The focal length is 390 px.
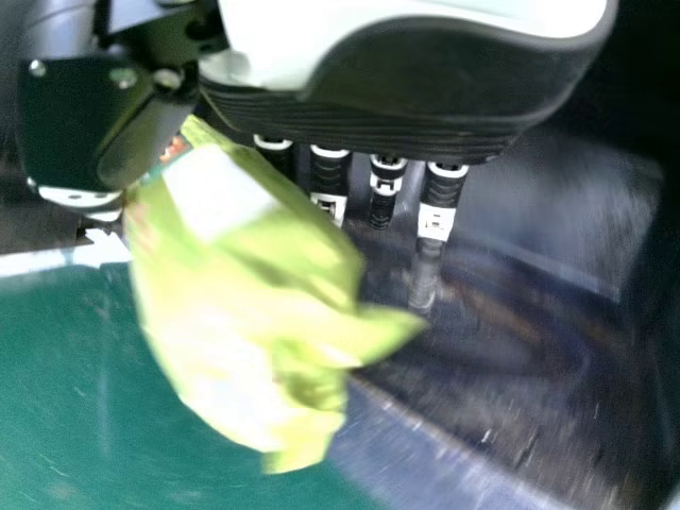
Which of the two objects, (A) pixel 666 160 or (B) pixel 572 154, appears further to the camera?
(B) pixel 572 154

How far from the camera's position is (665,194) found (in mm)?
291

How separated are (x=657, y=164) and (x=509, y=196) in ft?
0.53

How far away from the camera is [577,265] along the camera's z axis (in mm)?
353

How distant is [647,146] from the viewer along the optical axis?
0.986 feet

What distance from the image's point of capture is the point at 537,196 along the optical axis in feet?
1.27

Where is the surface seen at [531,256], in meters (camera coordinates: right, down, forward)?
(0.188, 0.029, 0.384)

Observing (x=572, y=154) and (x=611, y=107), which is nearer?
(x=611, y=107)

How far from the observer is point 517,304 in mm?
316

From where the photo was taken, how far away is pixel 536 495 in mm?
83

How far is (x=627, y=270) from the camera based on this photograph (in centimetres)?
31.5

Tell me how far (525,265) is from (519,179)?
0.09m

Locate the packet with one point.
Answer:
(245,288)

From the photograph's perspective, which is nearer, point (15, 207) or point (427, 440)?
point (427, 440)

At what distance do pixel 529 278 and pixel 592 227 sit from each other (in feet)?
0.28

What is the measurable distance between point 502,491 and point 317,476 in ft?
0.23

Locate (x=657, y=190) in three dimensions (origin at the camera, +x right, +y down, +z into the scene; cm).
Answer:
(29.1, -3.7, 30.1)

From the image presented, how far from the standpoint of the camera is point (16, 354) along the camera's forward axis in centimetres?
12.5
